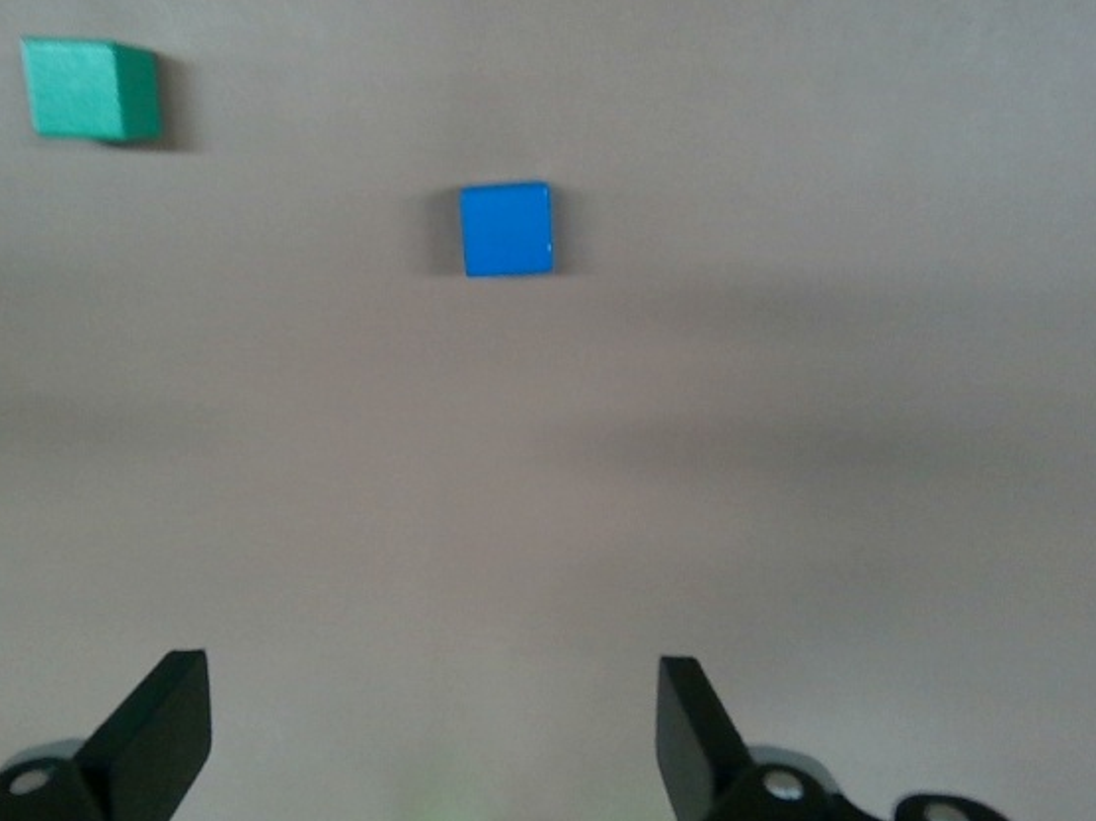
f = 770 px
A horizontal line sweeps down the photo from the top edge. Which of the blue cube at (508,220) or the block at (89,87) does it touch first?
The block.
Is it wrong to say the block at (89,87) isn't to the left of the blue cube at (508,220)?
Yes.
Would sliding the block at (89,87) a little leftward in the image bring it nearer to the blue cube at (508,220)?
No.
